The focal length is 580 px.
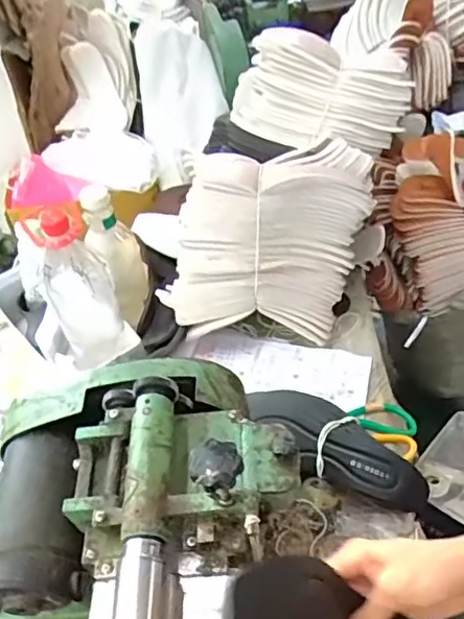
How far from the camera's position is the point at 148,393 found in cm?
51.5

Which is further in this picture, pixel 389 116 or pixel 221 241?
pixel 389 116

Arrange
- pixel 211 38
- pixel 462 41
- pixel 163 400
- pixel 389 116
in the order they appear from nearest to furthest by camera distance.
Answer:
1. pixel 163 400
2. pixel 389 116
3. pixel 462 41
4. pixel 211 38

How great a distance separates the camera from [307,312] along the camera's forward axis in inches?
34.16

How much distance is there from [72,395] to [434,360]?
88.0cm

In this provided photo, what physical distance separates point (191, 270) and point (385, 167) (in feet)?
1.156

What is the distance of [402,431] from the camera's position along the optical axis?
2.509ft

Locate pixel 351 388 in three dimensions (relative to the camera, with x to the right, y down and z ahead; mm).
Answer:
(174, 117, 827)

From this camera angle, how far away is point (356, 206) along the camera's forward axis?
85.1 cm

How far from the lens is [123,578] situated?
1.323 feet

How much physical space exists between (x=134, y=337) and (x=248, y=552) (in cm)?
44.2

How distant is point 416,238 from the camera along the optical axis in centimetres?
95.4

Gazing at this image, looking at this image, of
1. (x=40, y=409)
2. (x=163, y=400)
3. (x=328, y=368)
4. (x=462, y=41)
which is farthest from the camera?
(x=462, y=41)

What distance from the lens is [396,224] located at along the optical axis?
95.6 centimetres

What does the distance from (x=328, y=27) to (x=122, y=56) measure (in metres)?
0.466

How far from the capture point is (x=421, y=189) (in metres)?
0.903

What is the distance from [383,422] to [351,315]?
0.684ft

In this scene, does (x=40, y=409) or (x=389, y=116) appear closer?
(x=40, y=409)

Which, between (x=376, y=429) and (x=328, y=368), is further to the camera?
(x=328, y=368)

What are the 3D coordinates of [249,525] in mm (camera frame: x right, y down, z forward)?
(13, 166, 426)

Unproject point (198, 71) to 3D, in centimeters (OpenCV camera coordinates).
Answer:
(-6.2, -44.7, 120.4)

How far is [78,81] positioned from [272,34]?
1.468ft

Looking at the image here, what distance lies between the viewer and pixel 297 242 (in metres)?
0.835
